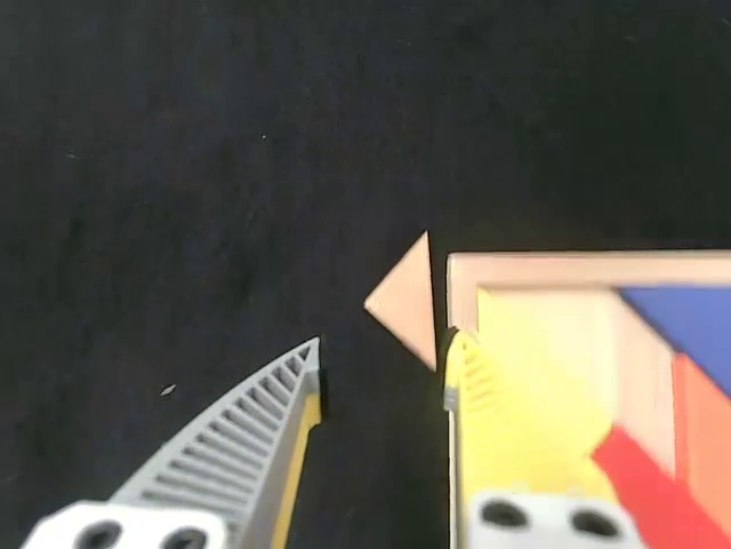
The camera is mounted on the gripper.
Q1. For this image, determine the depth of the tan triangle near (406,299). Roughly is fine.
A1. about 0.18 m

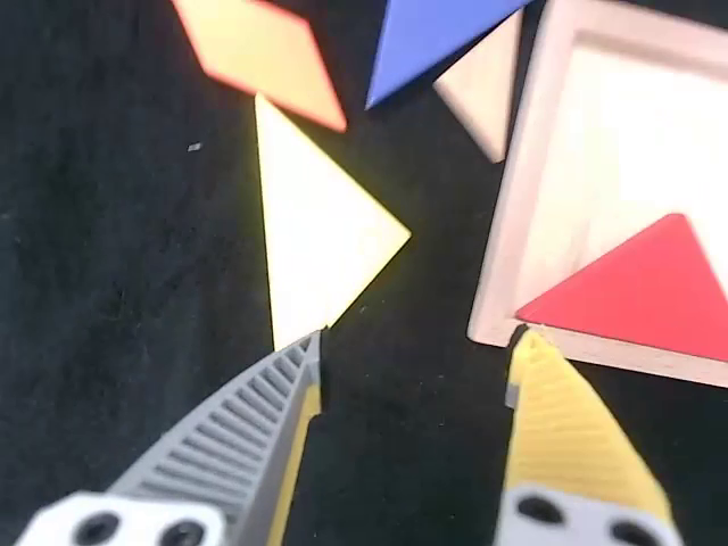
Q2. For this image, determine the depth of the yellow triangle near (319,233). Roughly is fine.
A2. about 0.18 m

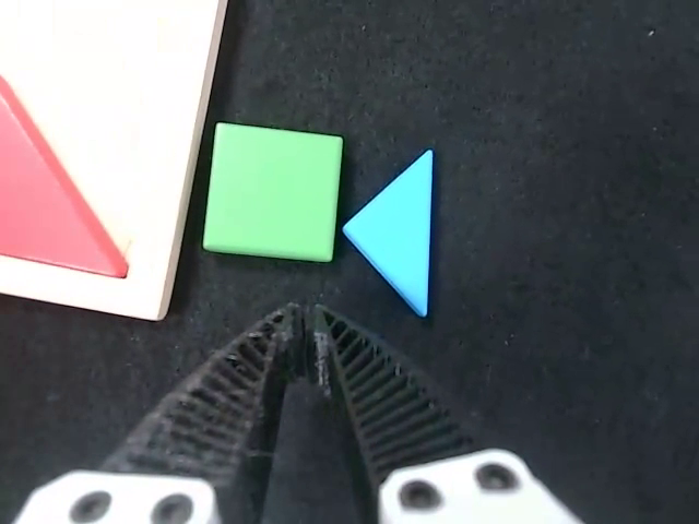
Q3. For this image, determine the depth of the spot at pixel (663,246). Roughly is fine.
A3. about 0.16 m

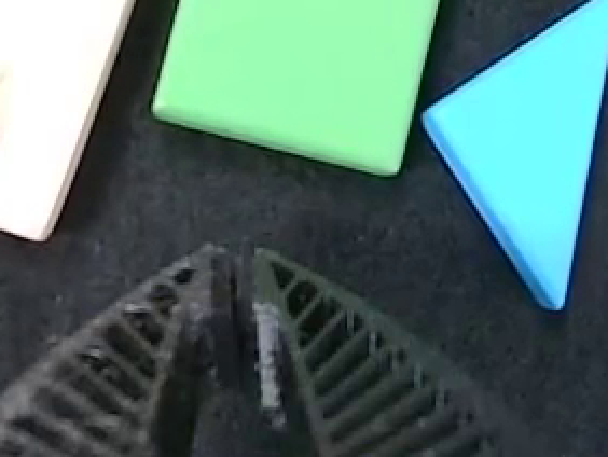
Q4. For this image, determine the depth of the green square near (302,24). Roughly is fine.
A4. about 0.14 m

